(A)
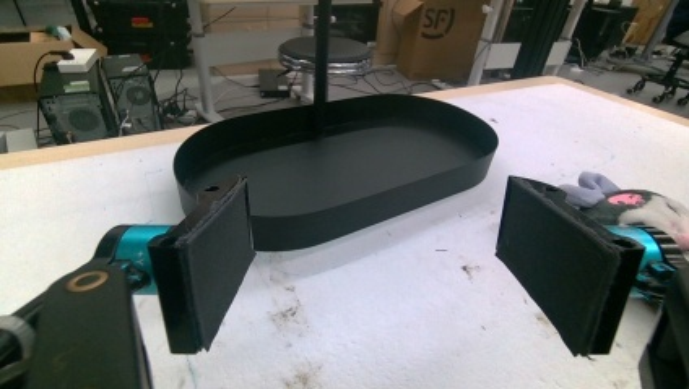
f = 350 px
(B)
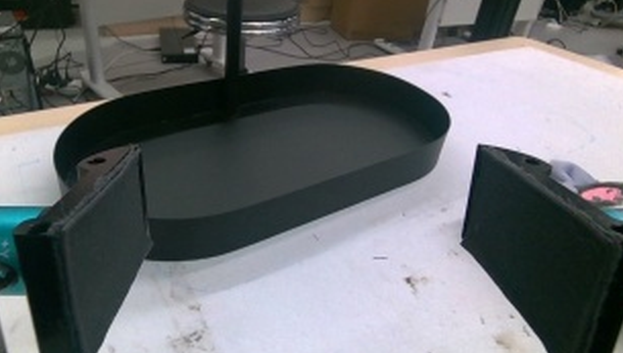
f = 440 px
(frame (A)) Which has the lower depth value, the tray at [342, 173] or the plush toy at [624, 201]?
the plush toy

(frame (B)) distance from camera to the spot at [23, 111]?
1.382 m

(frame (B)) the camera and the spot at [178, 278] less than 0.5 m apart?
yes

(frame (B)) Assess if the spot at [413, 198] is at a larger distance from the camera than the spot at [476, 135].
no

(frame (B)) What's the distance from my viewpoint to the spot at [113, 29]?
2.205 m

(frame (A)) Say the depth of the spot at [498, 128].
0.423 m

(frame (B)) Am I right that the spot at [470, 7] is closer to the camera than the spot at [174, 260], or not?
no

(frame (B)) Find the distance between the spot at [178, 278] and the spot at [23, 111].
1.491 m

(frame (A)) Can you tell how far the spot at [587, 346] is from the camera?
0.070 m

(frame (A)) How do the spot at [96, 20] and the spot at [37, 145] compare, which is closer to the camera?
the spot at [37, 145]

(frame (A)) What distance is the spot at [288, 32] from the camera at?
1.789 m

